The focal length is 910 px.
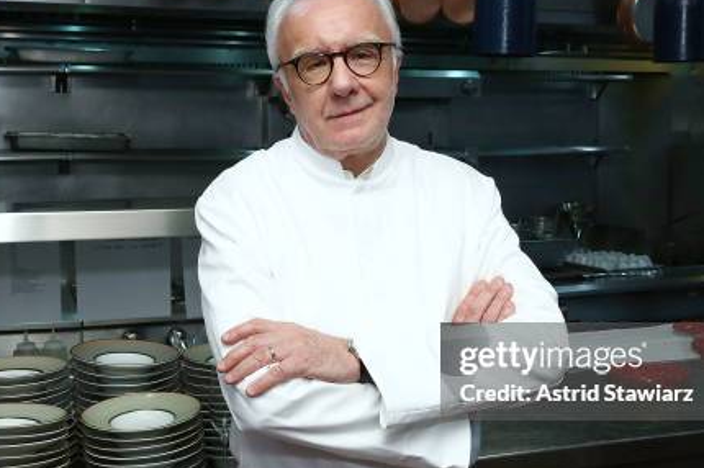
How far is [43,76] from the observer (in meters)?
4.28

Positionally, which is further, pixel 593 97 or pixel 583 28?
pixel 593 97

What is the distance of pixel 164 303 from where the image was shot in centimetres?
253

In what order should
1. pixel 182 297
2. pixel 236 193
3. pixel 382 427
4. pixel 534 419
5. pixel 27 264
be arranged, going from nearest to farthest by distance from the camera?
pixel 382 427 < pixel 236 193 < pixel 534 419 < pixel 27 264 < pixel 182 297

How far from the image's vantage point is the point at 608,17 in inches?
165

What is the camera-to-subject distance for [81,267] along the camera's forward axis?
2.50 m

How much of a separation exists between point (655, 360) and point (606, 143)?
10.7 feet

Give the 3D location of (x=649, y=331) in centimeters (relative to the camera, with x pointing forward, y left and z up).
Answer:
(259, -85, -28)

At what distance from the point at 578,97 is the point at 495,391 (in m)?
4.16

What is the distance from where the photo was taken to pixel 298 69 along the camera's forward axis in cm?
158

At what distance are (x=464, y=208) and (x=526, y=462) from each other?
1.78 feet

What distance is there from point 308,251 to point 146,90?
3139 millimetres

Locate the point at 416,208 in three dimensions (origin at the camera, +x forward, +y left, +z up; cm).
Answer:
(173, -12, 5)

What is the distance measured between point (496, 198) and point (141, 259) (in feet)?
3.81

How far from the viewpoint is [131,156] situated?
4.27 meters

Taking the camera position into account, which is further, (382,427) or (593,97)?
(593,97)

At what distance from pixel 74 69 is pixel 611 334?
8.72 feet

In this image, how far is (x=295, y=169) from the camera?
5.62ft

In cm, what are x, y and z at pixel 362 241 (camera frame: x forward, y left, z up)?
(167, -2, -1)

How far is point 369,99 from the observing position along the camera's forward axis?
1.58 m

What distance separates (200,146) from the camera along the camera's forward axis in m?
4.65

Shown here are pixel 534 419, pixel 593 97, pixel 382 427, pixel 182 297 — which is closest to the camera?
pixel 382 427

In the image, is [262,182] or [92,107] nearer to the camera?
[262,182]
